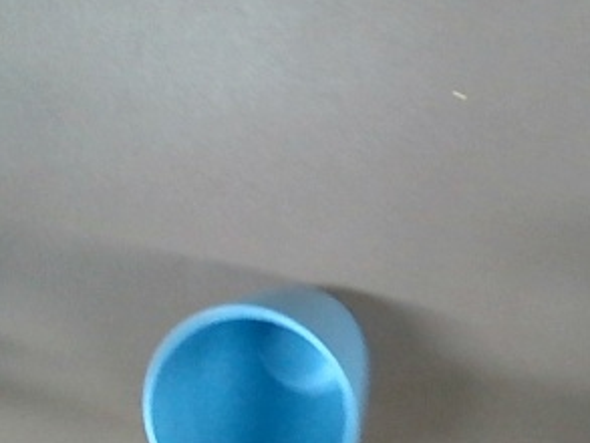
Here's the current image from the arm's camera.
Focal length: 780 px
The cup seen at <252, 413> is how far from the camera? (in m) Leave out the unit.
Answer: 0.349
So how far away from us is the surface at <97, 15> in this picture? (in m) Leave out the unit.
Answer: 0.380
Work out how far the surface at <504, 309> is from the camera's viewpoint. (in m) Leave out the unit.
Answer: 0.354
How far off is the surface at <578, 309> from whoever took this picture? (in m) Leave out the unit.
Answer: 0.347
